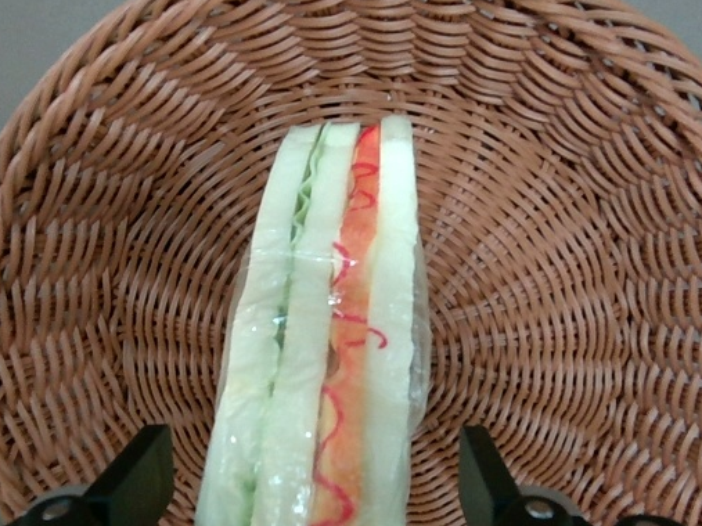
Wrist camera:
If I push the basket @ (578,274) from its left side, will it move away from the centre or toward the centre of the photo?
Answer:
away from the centre
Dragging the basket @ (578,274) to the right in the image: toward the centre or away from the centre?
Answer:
away from the centre
